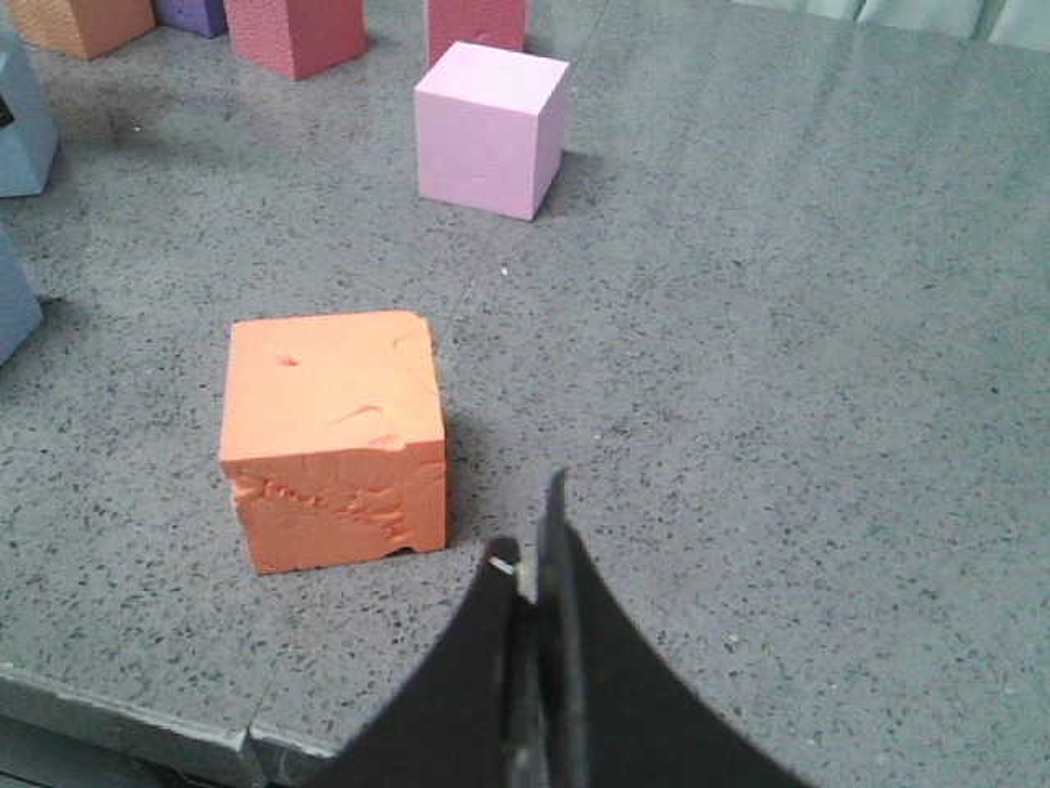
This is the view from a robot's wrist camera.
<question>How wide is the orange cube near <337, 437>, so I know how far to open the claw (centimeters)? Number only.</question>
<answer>6.3</answer>
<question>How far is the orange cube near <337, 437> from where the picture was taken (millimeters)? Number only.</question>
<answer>234</answer>
